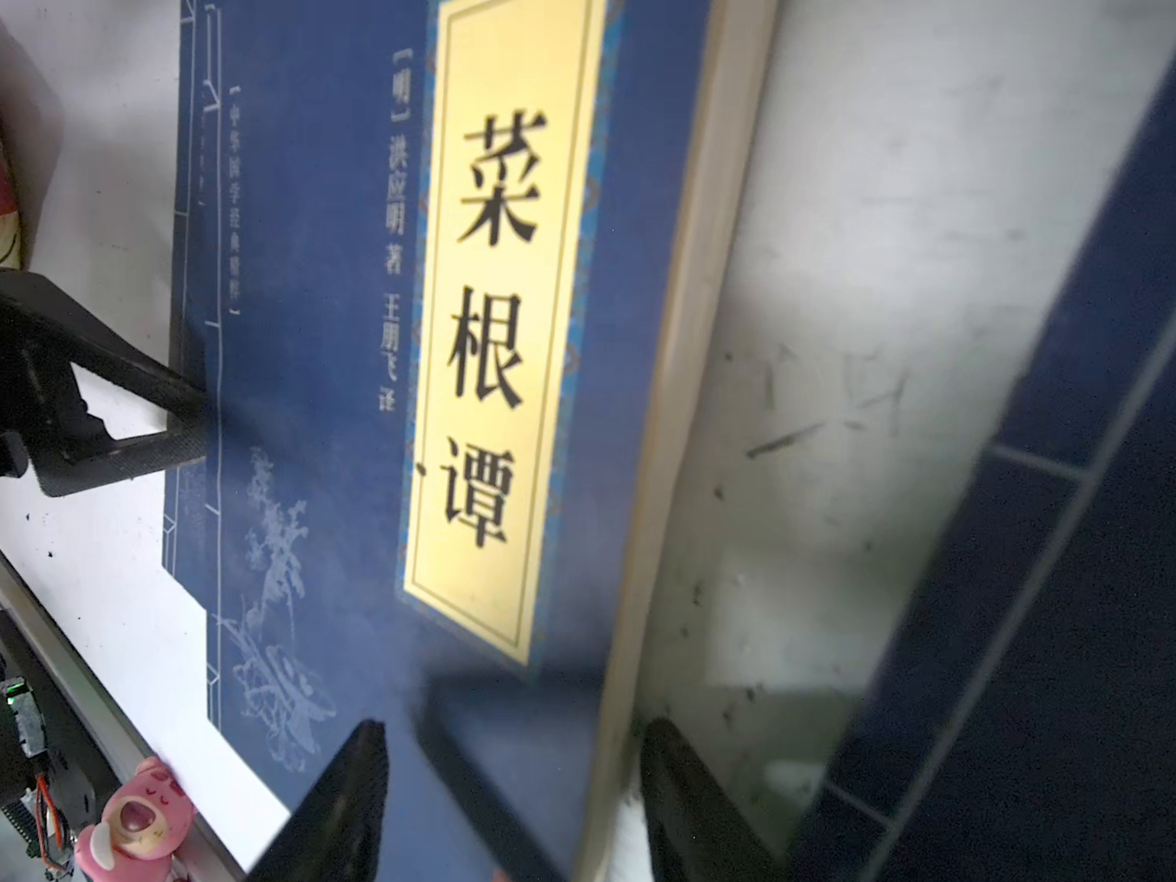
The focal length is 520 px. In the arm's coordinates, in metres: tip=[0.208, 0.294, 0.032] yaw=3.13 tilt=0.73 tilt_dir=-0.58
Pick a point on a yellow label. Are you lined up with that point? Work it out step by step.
Yellow label: at (514, 49)
Going straight down, the gripper lands at: (517, 737)
Error right in the image ≈ 0.005 m
Error up in the image ≈ 0.109 m
Image right, in the arm's axes = (cos(yaw), sin(yaw)) = (cos(3.13), sin(3.13)) = (-1.000, 0.012)
Image up, in the arm's axes = (-sin(yaw), cos(yaw)) = (-0.012, -1.000)
Move = error right × image right + error up × image up = 0.005 × (-1.000, 0.012) + 0.109 × (-0.012, -1.000) = (-0.006, -0.109) m
Target = tip + move = (0.208, 0.294) + (-0.006, -0.109) = (0.202, 0.185) m
Length of the move = √((-0.006)² + (-0.109)²) = 0.109 m
Lined up (within 0.02 m)? 0.109 ≥ 0.02, so no
